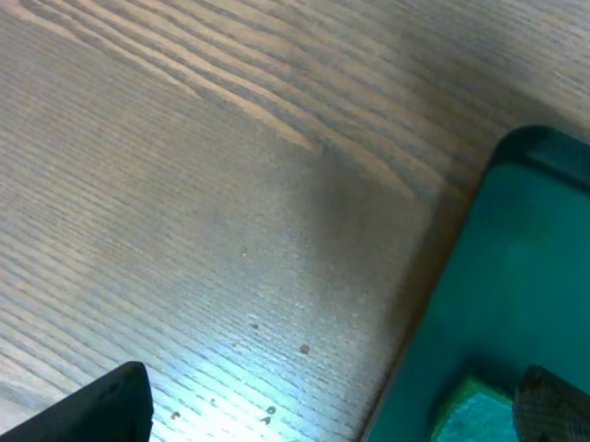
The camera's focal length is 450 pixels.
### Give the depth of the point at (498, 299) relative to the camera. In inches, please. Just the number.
9.4

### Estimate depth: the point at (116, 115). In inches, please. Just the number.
10.8

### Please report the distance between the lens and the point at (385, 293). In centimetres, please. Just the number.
24.5

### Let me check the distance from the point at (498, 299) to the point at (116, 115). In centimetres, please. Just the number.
24.2

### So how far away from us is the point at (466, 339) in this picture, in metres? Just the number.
0.236

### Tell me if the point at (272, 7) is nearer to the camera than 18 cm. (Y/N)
N

